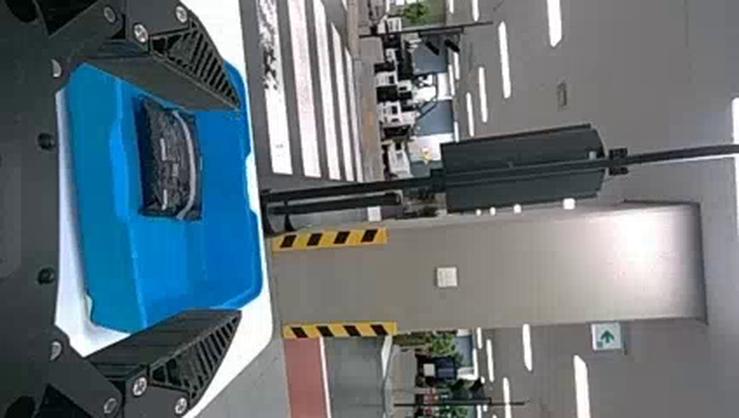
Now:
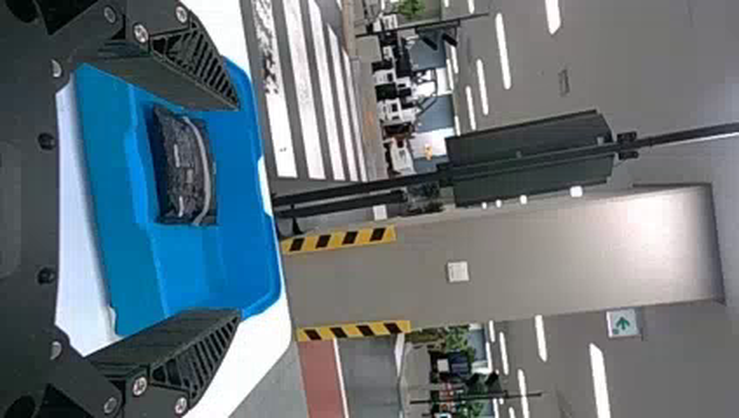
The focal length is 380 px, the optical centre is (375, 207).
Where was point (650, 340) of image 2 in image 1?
[634, 354]
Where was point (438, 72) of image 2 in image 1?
[439, 77]
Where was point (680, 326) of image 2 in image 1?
[663, 342]
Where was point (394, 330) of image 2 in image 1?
[381, 331]
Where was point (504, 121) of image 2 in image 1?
[502, 129]
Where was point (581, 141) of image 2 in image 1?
[573, 155]
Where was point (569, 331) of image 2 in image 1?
[554, 342]
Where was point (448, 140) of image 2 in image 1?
[443, 146]
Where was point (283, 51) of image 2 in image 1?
[285, 47]
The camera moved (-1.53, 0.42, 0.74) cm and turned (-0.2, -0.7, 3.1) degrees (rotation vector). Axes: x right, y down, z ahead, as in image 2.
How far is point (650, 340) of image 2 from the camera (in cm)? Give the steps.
In image 1: (634, 354)
Lens distortion: small
Corrected for the turn = (634, 354) rotated by (0.2, 0.7, -3.1) degrees = (648, 339)
Shift in x = 648 - 650 = -2 px, too small to triangulate
Estimated depth ≈ 308.8 cm
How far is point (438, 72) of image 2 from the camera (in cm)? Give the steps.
In image 1: (439, 77)
Lens distortion: small
Corrected for the turn = (439, 77) rotated by (0.2, 0.7, -3.1) degrees = (437, 72)
Shift in x = 437 - 438 = -1 px, too small to triangulate
Estimated depth ≈ 1018.5 cm
